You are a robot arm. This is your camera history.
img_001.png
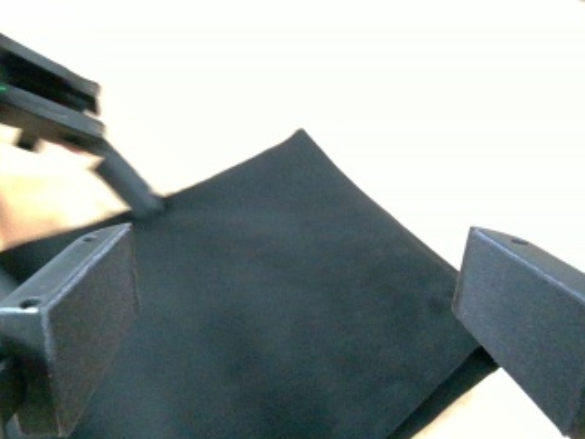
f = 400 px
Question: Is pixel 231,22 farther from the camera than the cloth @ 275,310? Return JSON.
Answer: {"estimate": true}

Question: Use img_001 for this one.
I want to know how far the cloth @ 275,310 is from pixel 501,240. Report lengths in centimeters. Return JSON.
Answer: {"estimate_cm": 10.6}

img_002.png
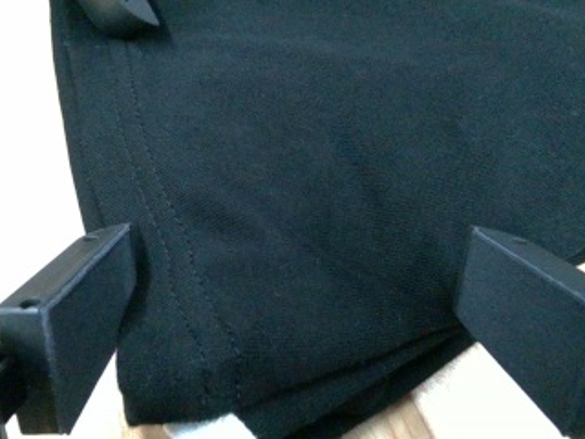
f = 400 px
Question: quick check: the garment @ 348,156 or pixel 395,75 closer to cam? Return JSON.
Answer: {"estimate": "garment @ 348,156"}

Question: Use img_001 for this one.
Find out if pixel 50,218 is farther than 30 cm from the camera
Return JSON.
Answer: {"estimate": false}

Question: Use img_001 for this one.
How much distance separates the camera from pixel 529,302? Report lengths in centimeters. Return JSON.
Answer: {"estimate_cm": 7.6}

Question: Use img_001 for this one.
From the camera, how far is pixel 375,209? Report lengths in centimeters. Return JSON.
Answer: {"estimate_cm": 20.4}

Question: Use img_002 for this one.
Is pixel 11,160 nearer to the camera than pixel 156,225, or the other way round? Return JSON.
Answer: {"estimate": "pixel 156,225"}

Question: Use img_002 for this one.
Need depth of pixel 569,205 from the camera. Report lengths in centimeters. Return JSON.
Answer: {"estimate_cm": 11.3}

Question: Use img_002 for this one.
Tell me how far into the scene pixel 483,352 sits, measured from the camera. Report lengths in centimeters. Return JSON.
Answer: {"estimate_cm": 9.4}

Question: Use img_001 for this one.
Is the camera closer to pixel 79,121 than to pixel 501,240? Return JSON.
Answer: {"estimate": false}

